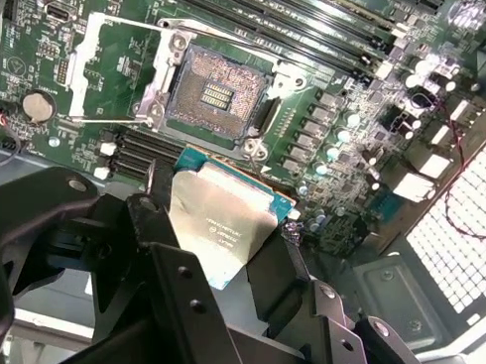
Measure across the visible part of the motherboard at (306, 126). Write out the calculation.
True size ~ 31.6 cm
Edges: (11, 126), (468, 126)
Size in the image = 468 - 11 = 457 px
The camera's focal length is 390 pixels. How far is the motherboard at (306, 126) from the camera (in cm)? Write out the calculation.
Depth = focal length * true size / size in the image = 390 * 31.6 / 457 = 27.0 cm
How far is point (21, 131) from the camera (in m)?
0.29
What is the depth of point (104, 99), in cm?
27.0
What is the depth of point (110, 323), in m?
0.10
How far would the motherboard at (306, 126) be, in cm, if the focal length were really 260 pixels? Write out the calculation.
Depth = focal length * true size / size in the image = 260 * 31.6 / 457 = 18.0 cm
